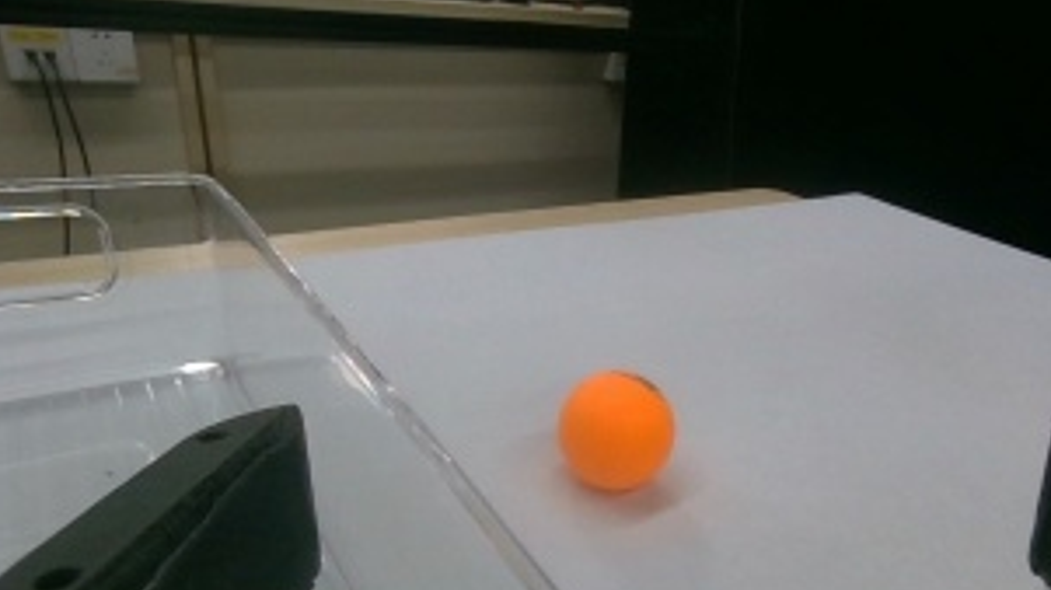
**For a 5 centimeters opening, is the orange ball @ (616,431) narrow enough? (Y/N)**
Y.

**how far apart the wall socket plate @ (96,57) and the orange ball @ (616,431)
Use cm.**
~133.4 centimeters.

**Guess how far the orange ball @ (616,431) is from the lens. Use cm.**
~24.5 centimeters.

